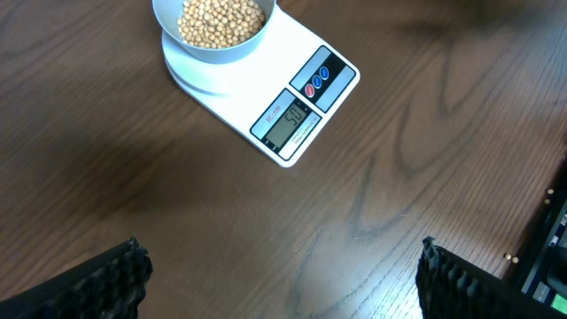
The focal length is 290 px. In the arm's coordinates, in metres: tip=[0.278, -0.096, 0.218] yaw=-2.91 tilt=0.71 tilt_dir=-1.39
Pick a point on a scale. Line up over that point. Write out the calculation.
Scale: at (275, 93)
Where the gripper would land: (274, 242)
Error right in the picture ≈ -0.003 m
Error up in the picture ≈ 0.164 m
Picture right, in the arm's axes = (cos(yaw), sin(yaw)) = (cos(-2.91), sin(-2.91)) = (-0.973, -0.230)
Picture up, in the arm's axes = (-sin(yaw), cos(yaw)) = (0.230, -0.973)
Move = error right · picture right + error up · picture up = -0.003 · (-0.973, -0.230) + 0.164 · (0.230, -0.973) = (0.041, -0.159) m
Target = tip + move = (0.278, -0.096) + (0.041, -0.159) = (0.319, -0.255) m
Length of the move = √(0.041² + (-0.159)²) = 0.164 m
Lined up already (within 0.02 m)? 0.164 ≥ 0.02, so no
